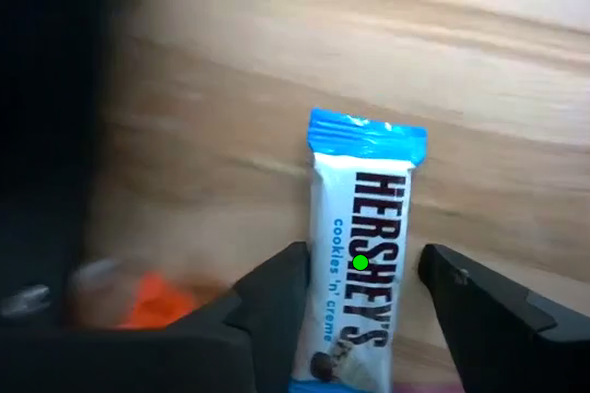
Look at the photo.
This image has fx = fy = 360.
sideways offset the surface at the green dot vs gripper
left by 0.5 cm
